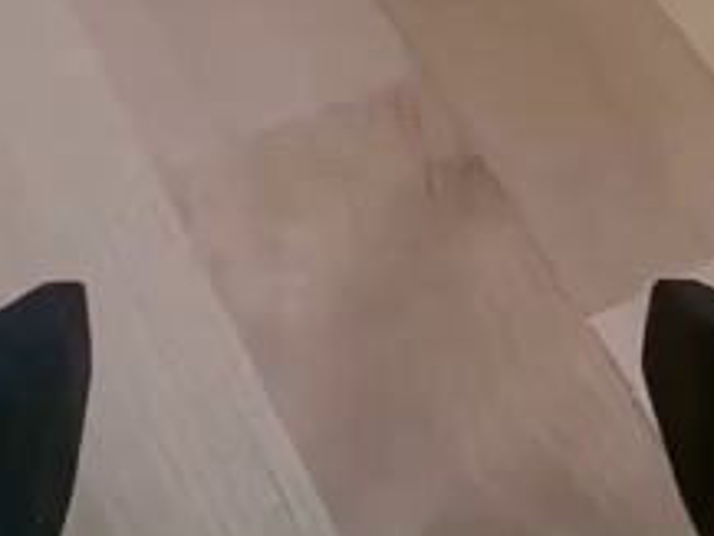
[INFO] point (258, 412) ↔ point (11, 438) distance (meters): 0.06
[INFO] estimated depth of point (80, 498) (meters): 0.14
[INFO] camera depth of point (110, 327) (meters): 0.15
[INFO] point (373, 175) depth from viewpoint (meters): 0.17
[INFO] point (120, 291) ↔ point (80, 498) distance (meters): 0.03
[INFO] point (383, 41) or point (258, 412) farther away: point (383, 41)
